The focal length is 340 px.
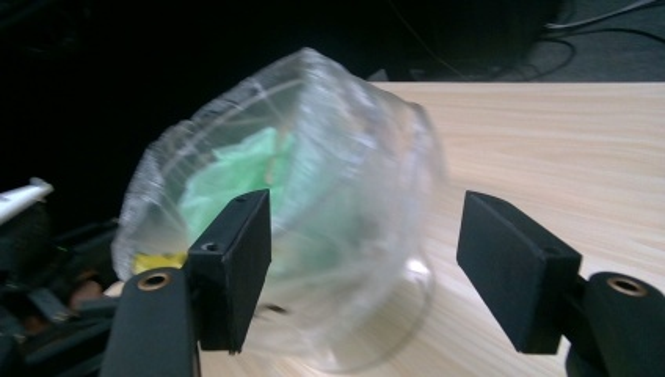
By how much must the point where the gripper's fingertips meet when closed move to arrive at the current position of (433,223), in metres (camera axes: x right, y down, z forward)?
(0.083, 0.025, 0.195)

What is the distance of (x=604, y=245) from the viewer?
232 millimetres

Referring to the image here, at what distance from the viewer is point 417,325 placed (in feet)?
0.819

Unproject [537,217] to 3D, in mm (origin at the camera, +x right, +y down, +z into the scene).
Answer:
(162, 23, 268)

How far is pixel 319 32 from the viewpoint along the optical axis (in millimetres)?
1275

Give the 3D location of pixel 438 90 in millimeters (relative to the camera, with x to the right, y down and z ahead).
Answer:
(142, -131, 456)

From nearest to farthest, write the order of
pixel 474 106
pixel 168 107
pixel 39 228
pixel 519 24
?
pixel 39 228 < pixel 474 106 < pixel 168 107 < pixel 519 24

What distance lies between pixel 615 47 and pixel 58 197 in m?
2.046

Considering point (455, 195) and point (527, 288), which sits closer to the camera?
point (527, 288)

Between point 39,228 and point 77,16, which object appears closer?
point 39,228

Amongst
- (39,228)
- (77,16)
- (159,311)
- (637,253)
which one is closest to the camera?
(159,311)

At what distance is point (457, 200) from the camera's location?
12.34 inches

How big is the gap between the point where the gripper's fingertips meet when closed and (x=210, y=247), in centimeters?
5.3

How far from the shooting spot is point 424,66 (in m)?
1.659

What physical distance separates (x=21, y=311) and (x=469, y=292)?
1.038ft

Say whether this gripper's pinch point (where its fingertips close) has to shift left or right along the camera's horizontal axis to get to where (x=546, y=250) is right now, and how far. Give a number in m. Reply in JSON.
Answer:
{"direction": "right", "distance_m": 0.035}

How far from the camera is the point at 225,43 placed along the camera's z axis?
3.449 ft

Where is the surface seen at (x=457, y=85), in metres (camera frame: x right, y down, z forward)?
(0.164, -0.134, 0.444)

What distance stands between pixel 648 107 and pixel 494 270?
0.328 metres

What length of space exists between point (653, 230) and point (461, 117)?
0.211 metres

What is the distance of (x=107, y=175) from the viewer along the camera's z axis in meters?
0.941

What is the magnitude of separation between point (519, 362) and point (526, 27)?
171.5 centimetres

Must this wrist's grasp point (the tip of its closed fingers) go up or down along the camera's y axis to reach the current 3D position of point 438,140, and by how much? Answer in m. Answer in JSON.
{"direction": "up", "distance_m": 0.060}

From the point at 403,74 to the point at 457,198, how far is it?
1.472 meters

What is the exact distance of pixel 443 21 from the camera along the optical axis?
1481 mm

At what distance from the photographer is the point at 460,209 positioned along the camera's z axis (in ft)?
1.003

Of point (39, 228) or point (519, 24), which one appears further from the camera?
point (519, 24)
